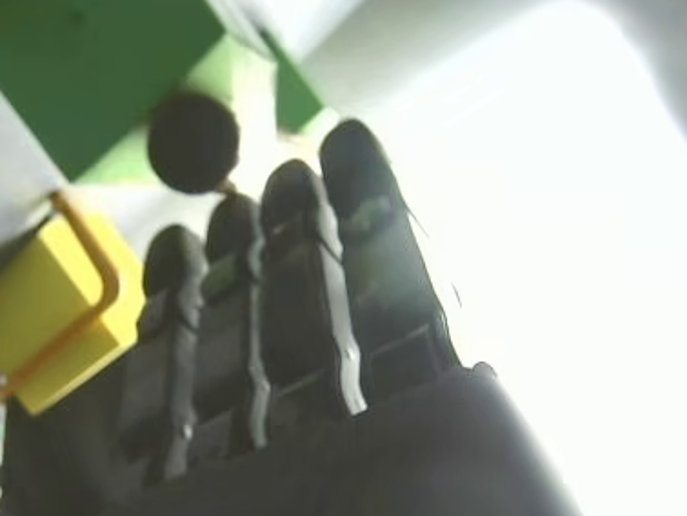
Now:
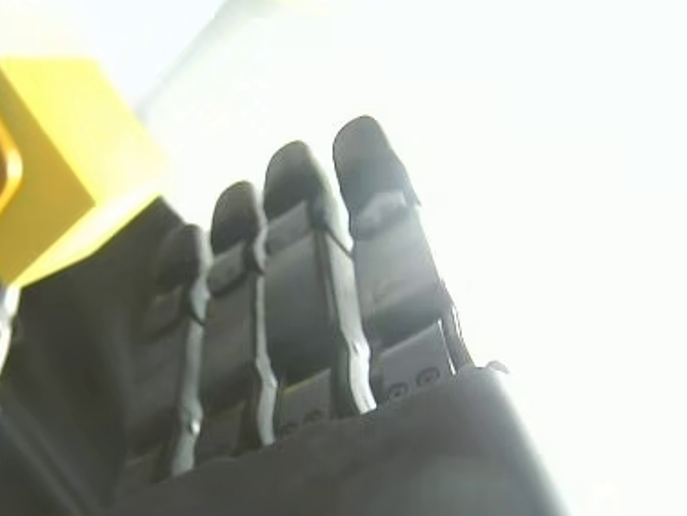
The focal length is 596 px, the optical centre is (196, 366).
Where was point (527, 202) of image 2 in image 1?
[463, 320]
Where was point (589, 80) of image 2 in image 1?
[508, 227]
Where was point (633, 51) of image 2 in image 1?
[541, 207]
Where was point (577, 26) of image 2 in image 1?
[495, 186]
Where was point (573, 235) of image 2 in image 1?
[502, 346]
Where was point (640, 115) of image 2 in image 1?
[550, 254]
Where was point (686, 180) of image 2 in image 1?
[590, 305]
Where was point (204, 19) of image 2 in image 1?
hidden
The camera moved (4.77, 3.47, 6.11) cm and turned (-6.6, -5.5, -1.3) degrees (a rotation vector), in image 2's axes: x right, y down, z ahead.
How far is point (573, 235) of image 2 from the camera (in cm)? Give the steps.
Same point in image 1: (502, 346)
Lens distortion: small
With the camera's turn undone = (502, 346) rotated by (6.6, 5.5, 1.3) degrees = (583, 282)
Disparity in y = 282 - 235 = 47 px
Pixels from centre = 282 - 366 = -84 px
Depth = (focal length * move down - pixels from centre * move ahead) / disparity = (596 * 3.47 - (-84) * 6.11) / 47 = (2068.12 - (-513.24)) / 47 = 2581.36 / 47 = 54.9 cm
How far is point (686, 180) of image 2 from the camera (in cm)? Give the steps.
Same point in image 1: (590, 305)
Lens distortion: small
With the camera's turn undone = (590, 305) rotated by (6.6, 5.5, 1.3) degrees = (689, 238)
Disparity in y = 238 - 180 = 58 px
Pixels from centre = 238 - 366 = -128 px
Depth = (focal length * move down - pixels from centre * move ahead) / disparity = (596 * 3.47 - (-128) * 6.11) / 58 = (2068.12 - (-782.08)) / 58 = 2850.2 / 58 = 49.1 cm
